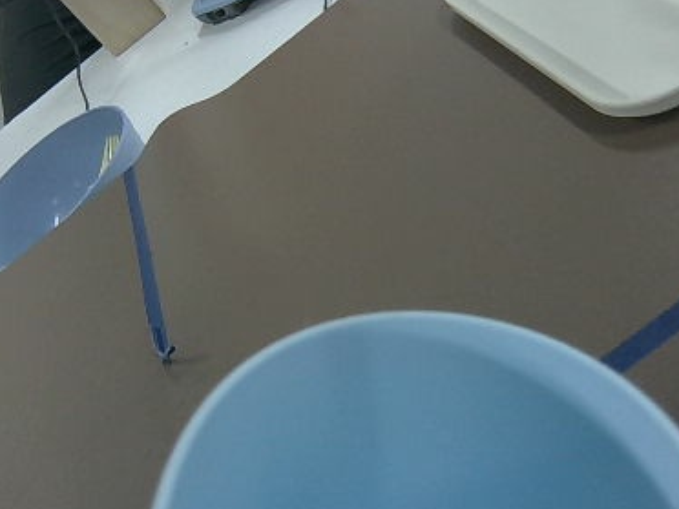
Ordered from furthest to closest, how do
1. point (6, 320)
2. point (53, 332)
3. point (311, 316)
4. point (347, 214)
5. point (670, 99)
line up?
1. point (6, 320)
2. point (53, 332)
3. point (347, 214)
4. point (311, 316)
5. point (670, 99)

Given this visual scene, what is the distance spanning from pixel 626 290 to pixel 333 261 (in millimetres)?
153

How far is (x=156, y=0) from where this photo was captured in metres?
1.14

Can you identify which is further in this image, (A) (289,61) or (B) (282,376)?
(A) (289,61)

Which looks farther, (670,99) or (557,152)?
(557,152)

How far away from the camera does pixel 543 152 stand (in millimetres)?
373

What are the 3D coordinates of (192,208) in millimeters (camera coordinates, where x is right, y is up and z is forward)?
(-91, 28, 527)

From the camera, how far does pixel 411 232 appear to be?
1.284ft

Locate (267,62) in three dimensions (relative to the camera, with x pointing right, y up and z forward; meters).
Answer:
(-0.051, 0.137, 0.602)

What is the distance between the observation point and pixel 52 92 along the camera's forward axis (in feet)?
4.01

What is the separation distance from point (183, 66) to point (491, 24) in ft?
2.01

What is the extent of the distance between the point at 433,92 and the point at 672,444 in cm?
32.2

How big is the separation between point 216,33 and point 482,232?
0.71 metres

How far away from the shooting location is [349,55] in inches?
21.19

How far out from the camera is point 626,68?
37.3 cm

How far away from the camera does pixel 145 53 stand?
3.591ft

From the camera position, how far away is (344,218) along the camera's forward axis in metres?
0.43

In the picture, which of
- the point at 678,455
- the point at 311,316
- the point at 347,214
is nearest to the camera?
the point at 678,455

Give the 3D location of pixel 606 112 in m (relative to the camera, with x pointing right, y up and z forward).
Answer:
(0.112, 0.060, 0.352)

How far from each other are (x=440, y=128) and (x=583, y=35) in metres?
0.08

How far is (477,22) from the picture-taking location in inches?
17.76

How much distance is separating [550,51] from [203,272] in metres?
0.22

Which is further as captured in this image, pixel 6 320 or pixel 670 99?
pixel 6 320
